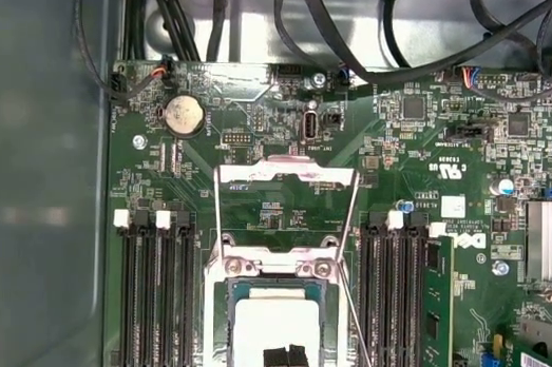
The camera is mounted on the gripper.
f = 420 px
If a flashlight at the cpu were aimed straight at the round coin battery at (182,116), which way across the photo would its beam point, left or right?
left
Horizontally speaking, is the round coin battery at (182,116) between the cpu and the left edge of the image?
yes
